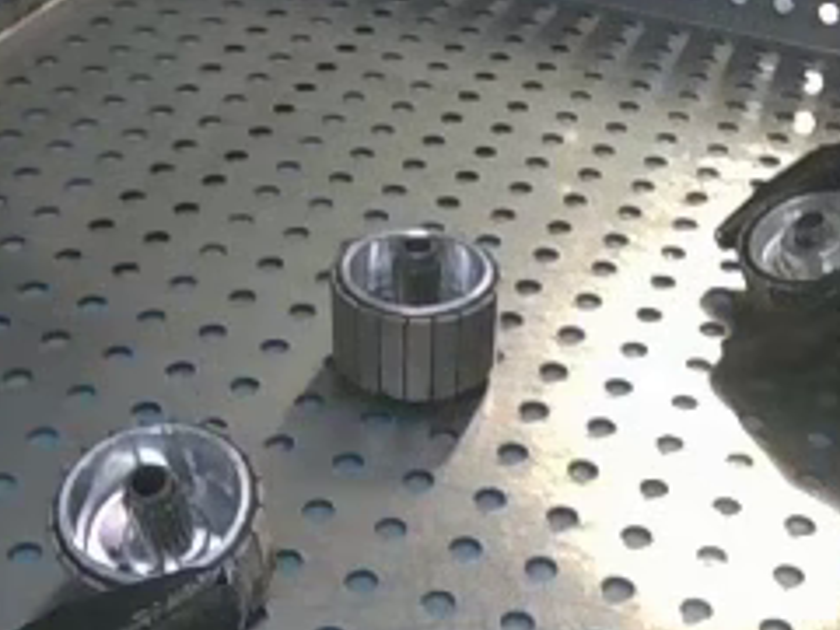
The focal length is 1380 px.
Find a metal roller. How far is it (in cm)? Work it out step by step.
Location: (411, 288)
Edge pixels: (414, 229), (414, 400)
Apparent span = 400 - 229 = 171 px
Actual span ≈ 3.8 cm
Depth = focal length × actual span / apparent span = 1380 × 3.8 / 171 = 30.7 cm
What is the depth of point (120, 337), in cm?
30.1
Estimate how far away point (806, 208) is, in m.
0.316
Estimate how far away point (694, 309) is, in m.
0.326
